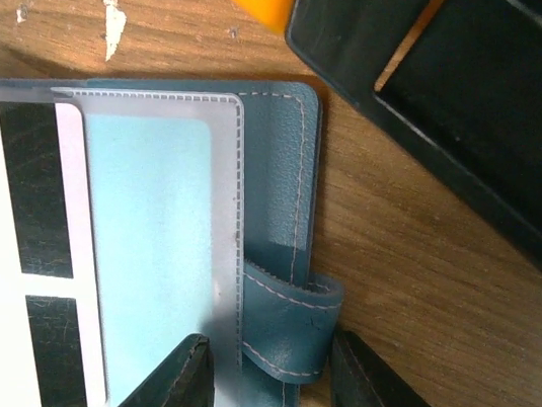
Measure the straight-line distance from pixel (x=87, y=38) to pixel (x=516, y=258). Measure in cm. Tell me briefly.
A straight line from pixel (x=87, y=38) to pixel (x=516, y=258) would be 11.4 centimeters long.

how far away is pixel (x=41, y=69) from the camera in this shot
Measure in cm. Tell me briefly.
From where the picture was taken, pixel (x=41, y=69) is about 11.0 centimeters away.

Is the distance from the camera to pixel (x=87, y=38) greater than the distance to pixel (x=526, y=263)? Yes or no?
Yes

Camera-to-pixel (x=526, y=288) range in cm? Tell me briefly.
The z-distance from the camera to pixel (x=526, y=288) is 8.0 centimeters.

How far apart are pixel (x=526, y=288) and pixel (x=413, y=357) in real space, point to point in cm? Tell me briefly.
The Euclidean distance from pixel (x=526, y=288) to pixel (x=413, y=357) measures 2.8 centimeters.

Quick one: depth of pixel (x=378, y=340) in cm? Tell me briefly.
Relative to the camera, pixel (x=378, y=340) sits at a depth of 9.2 centimeters.

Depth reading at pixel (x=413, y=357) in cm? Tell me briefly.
From where the picture was taken, pixel (x=413, y=357) is about 9.0 centimeters away.

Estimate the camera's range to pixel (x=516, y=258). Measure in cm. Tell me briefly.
Along the camera's viewing axis, pixel (x=516, y=258) is 8.0 centimeters out.

